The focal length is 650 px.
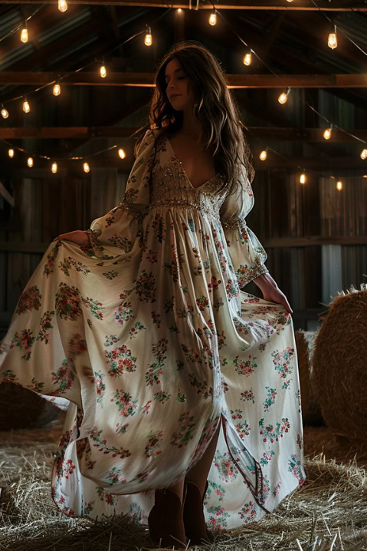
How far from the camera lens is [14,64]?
6850 millimetres

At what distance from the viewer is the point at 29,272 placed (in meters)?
8.11

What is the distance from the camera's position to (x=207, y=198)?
2107 millimetres

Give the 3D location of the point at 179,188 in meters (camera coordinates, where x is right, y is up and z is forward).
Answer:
(-0.01, 0.27, 2.06)

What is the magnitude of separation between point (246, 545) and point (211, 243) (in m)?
0.91

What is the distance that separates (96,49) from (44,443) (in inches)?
215

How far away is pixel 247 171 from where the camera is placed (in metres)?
2.34

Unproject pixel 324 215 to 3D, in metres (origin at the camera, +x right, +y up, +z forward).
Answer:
(1.74, 0.74, 8.10)

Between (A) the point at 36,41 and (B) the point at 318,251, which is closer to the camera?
(A) the point at 36,41

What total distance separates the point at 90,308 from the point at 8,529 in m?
0.80

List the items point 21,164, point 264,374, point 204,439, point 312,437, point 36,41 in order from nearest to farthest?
1. point 204,439
2. point 264,374
3. point 312,437
4. point 36,41
5. point 21,164

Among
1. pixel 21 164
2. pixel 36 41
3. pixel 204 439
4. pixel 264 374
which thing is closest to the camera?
pixel 204 439

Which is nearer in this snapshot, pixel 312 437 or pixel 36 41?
pixel 312 437

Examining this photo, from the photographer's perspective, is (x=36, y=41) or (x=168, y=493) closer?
(x=168, y=493)

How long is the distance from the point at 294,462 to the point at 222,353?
473 mm

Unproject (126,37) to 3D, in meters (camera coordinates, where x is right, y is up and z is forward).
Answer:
(-0.71, 2.95, 8.13)

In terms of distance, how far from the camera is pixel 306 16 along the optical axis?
20.8ft

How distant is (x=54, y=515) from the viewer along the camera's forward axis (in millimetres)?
2284

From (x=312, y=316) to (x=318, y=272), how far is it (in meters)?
0.54

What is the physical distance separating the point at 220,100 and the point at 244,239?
0.48 m

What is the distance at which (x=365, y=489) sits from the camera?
2621 mm

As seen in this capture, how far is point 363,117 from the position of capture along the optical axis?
8075mm

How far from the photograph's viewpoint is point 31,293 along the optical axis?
1.92 metres
